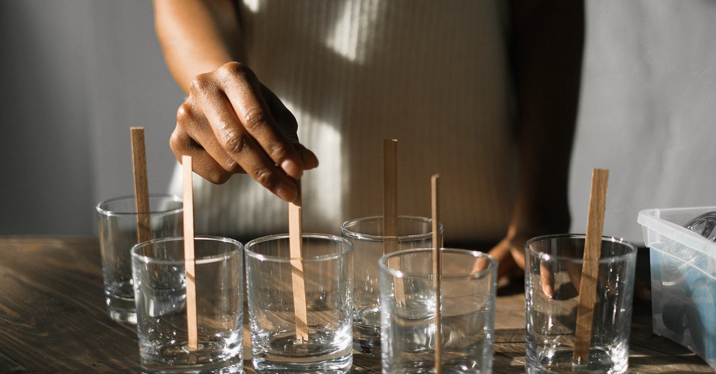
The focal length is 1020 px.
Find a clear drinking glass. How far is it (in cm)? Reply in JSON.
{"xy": [369, 271], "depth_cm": 73.6}
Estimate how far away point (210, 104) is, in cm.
76.5
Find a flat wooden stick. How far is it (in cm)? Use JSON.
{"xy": [190, 255], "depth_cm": 67.9}
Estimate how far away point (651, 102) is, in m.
1.001
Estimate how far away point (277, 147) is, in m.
0.733
